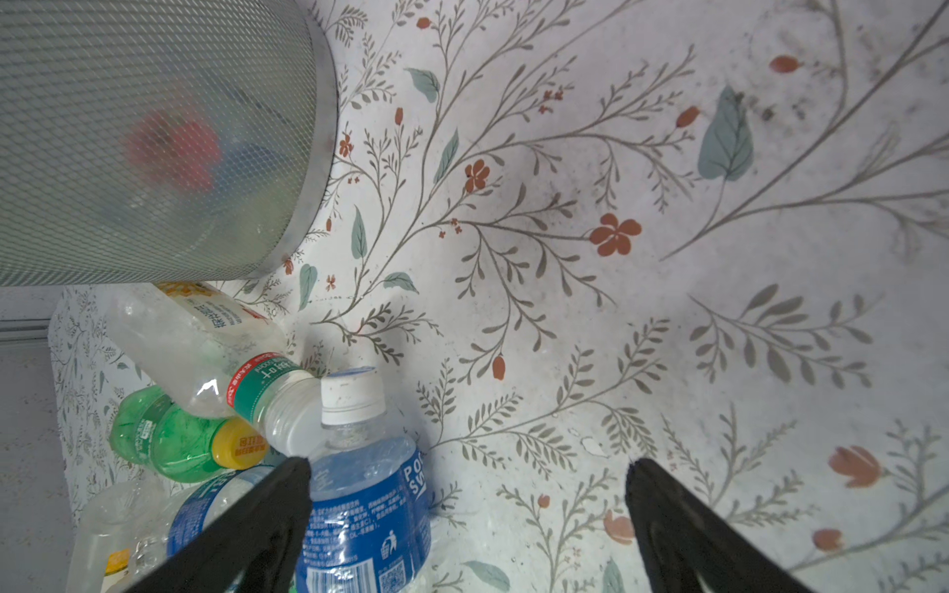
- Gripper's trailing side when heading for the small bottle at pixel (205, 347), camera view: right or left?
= right
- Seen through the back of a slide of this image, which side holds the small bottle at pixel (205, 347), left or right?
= right
